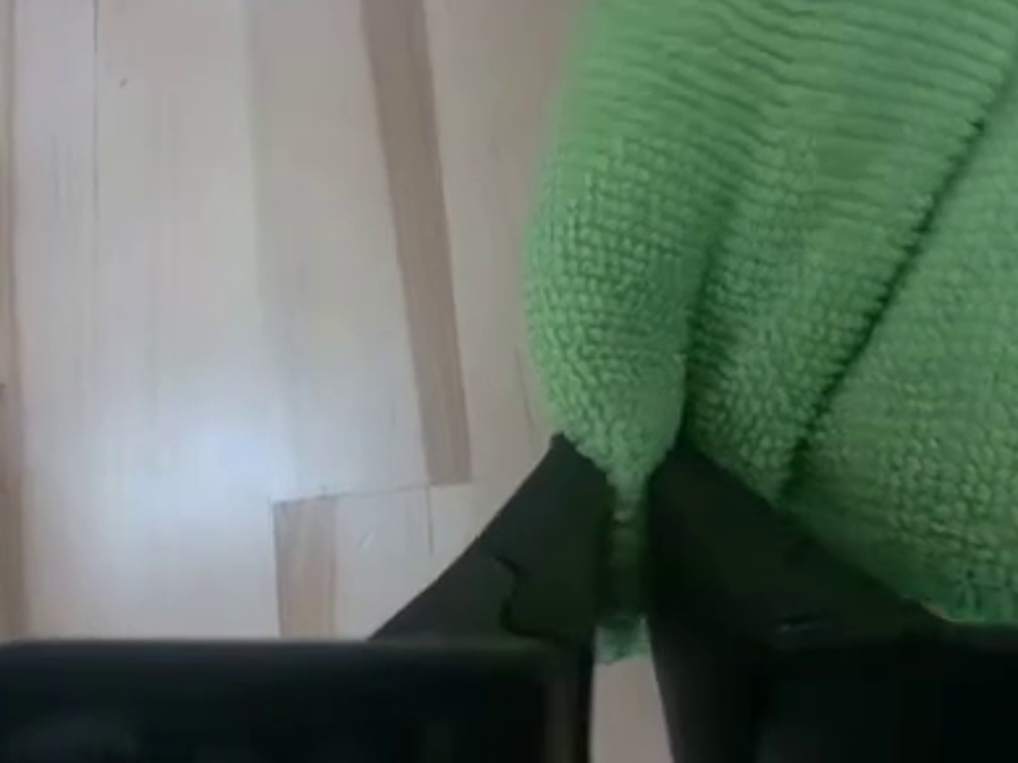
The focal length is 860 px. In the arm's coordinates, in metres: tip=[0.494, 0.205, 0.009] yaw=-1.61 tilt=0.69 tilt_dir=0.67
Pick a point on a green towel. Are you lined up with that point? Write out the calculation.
Green towel: pixel (827, 237)
Where the gripper would land if lowered vertically: (608, 463)
Offset right in the image: about 0.028 m
Offset up in the image: about 0.028 m
Image right, in the arm's axes = (cos(yaw), sin(yaw)) = (cos(-1.61), sin(-1.61)) = (-0.039, -0.999)
Image up, in the arm's axes = (-sin(yaw), cos(yaw)) = (0.999, -0.039)
Move = offset right * image right + offset up * image up = 0.028 * (-0.039, -0.999) + 0.028 * (0.999, -0.039) = (0.027, -0.029) m
Goal = tip + move = (0.494, 0.205) + (0.027, -0.029) = (0.521, 0.176) m
Length of the move = sqrt(0.027^2 + (-0.029)^2) = 0.040 m
Lined up (within 0.02 m)? 0.040 >= 0.02, so no
